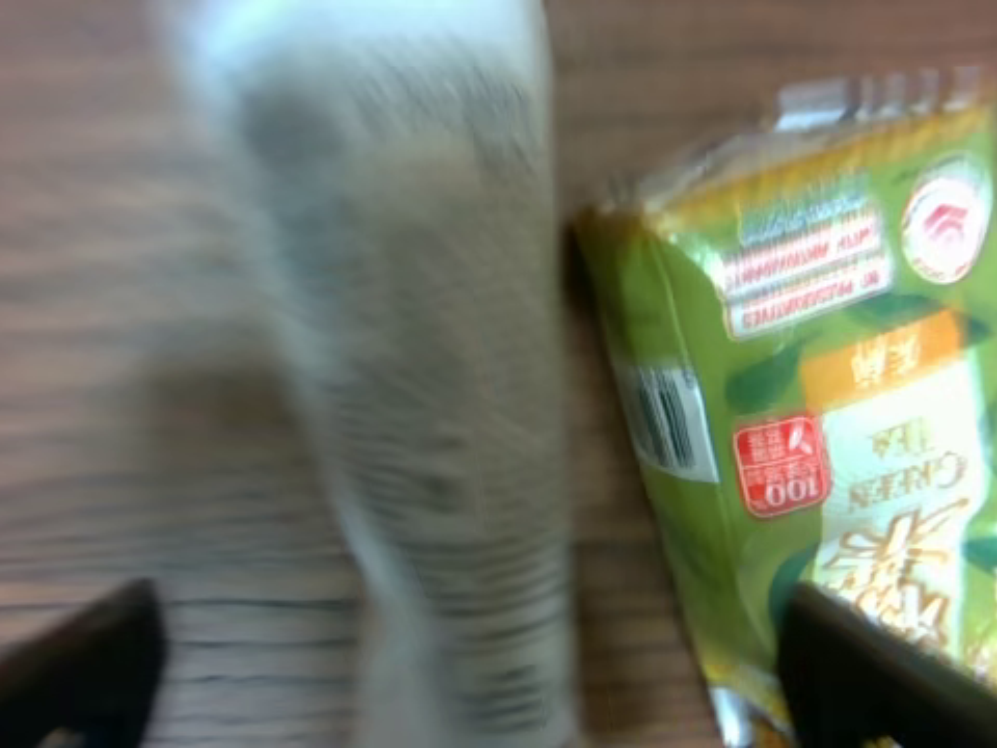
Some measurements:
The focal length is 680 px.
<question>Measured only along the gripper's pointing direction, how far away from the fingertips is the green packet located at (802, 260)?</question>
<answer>Approximately 27 millimeters</answer>
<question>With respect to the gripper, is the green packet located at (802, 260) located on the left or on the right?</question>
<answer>Right</answer>
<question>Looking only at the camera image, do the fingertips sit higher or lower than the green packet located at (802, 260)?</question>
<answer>Lower</answer>
